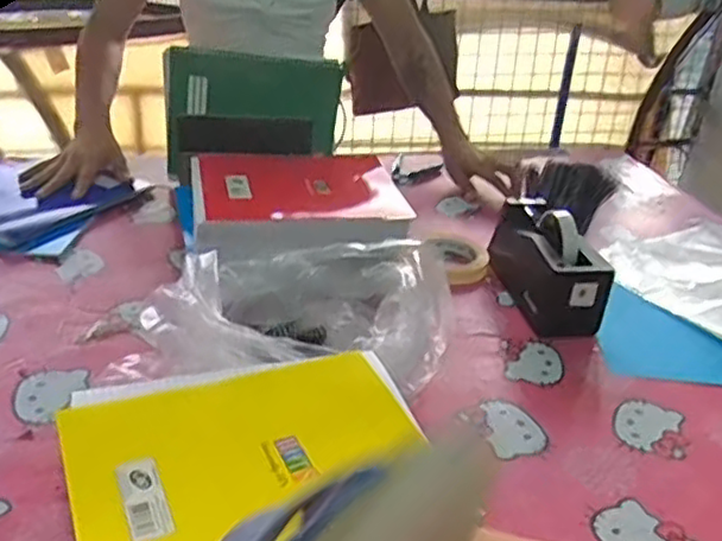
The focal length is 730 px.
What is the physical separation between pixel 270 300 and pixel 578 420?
34.7cm

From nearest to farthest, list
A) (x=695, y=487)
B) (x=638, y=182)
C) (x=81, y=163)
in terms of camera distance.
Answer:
(x=695, y=487), (x=81, y=163), (x=638, y=182)

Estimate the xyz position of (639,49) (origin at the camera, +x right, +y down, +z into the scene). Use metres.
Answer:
(0.843, -0.670, 2.213)

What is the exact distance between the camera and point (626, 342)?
844 millimetres

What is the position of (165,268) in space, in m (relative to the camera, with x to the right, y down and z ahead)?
(-0.249, -0.002, 0.931)

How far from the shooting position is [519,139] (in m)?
2.18

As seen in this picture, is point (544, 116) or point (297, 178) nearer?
point (297, 178)

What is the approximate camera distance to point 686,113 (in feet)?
7.77

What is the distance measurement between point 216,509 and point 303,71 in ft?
2.51

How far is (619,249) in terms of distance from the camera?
109.7cm

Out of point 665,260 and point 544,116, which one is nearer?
point 665,260

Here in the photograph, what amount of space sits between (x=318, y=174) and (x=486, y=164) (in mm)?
369

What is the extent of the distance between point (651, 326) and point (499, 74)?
1331 mm

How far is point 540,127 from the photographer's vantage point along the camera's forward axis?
2180mm

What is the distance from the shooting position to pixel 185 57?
105.2cm

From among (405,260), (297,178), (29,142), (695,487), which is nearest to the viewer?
(695,487)

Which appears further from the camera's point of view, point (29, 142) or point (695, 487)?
point (29, 142)

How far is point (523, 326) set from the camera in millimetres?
874

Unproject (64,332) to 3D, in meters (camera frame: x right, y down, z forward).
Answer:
(-0.320, 0.067, 0.790)

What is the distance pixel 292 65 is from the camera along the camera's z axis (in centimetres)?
108.7

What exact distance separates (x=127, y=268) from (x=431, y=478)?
0.77 metres

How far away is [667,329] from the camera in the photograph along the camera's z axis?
2.927 ft

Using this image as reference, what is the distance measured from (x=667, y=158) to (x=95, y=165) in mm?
1983
